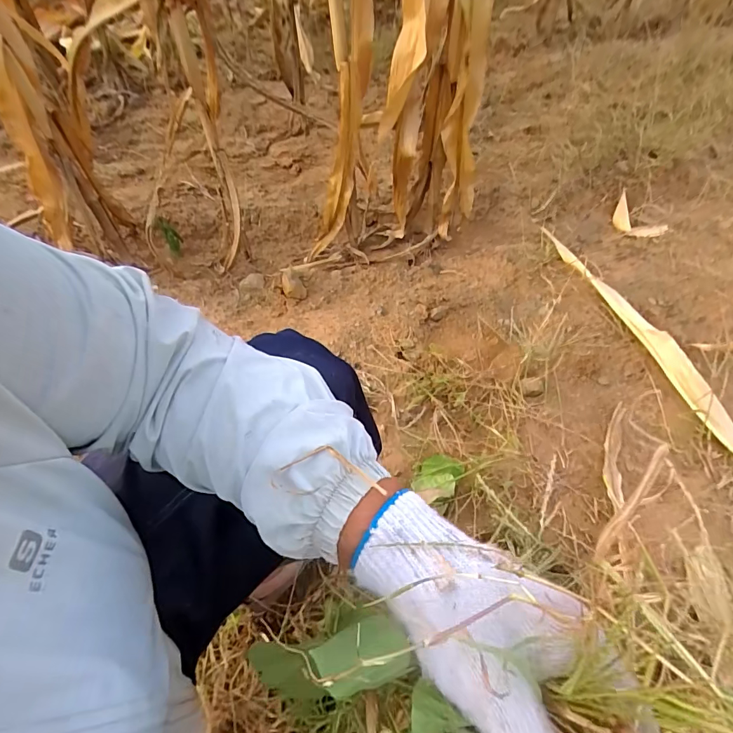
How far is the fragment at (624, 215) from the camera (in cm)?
118.0
